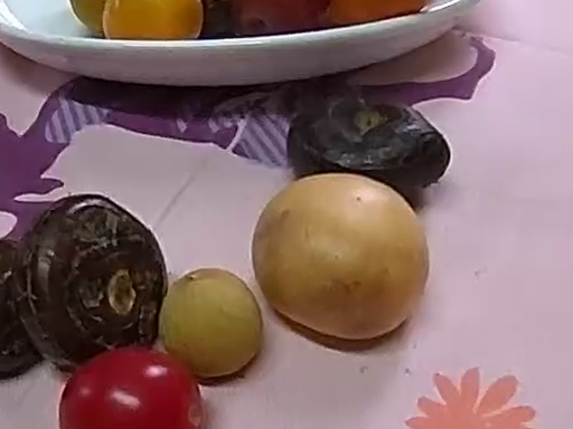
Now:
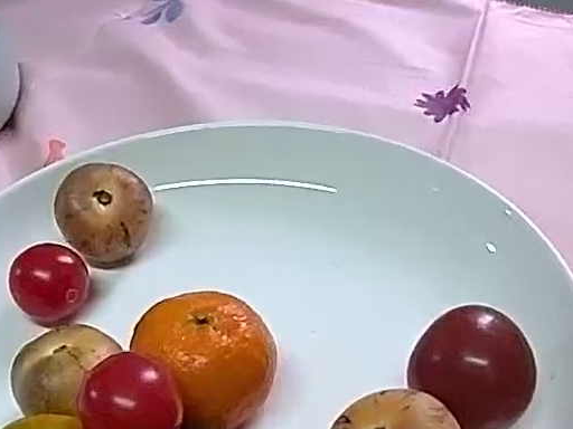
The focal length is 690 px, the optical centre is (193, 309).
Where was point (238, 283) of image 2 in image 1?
out of view
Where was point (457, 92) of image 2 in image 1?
out of view
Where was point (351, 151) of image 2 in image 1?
out of view
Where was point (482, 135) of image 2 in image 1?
out of view
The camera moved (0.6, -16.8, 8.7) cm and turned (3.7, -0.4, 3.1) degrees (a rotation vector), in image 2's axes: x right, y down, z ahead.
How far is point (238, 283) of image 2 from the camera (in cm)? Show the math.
In image 1: out of view, so can't triangulate
Estimated depth ~ 27.0 cm
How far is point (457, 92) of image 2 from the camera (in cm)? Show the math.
In image 1: out of view, so can't triangulate
Estimated depth ~ 33.3 cm
